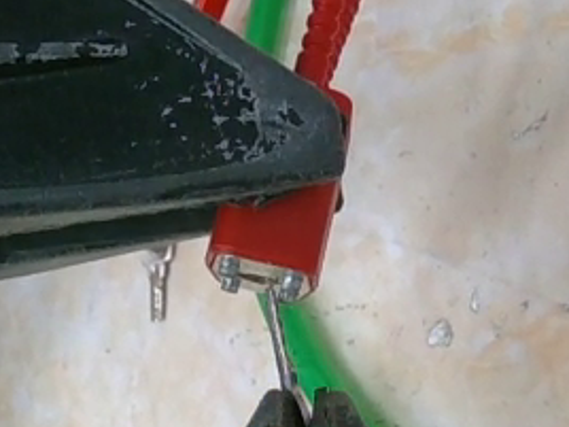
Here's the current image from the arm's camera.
Along the viewing direction, how far away is point [83, 396]? Tell me briefly. Depth: 384 mm.
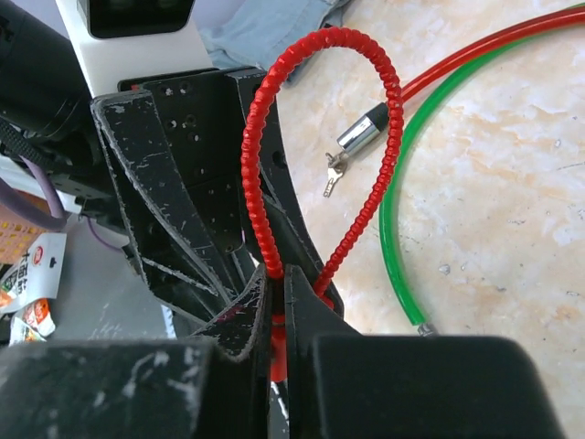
Along the viewing direction, how far away is point [288, 151]? Tell me briefly. Depth: 447 mm.
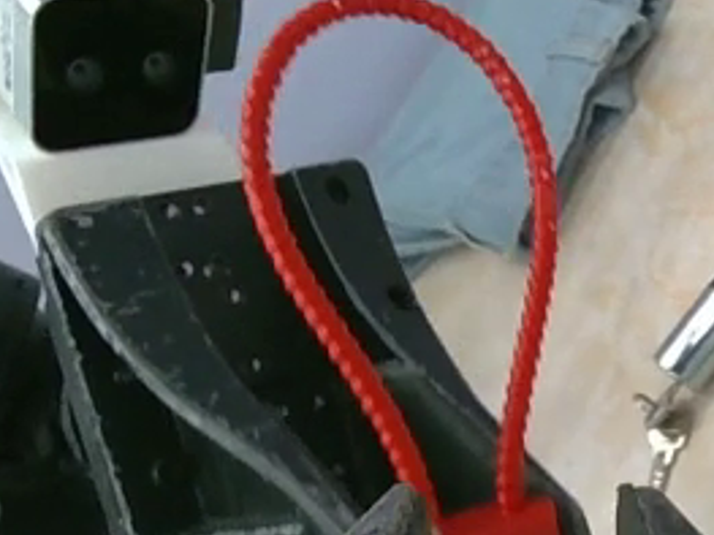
Along the viewing direction, how far away is point [337, 408]? Tell me briefly. Depth: 268 mm.
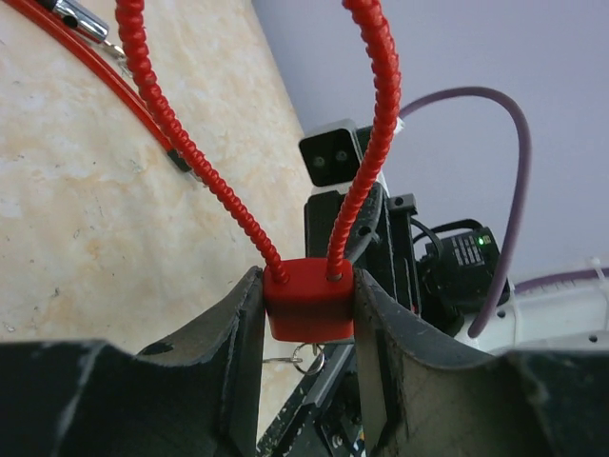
Along the viewing direction, how far away is point [533, 227]? Tell me briefly. Depth: 660 mm.
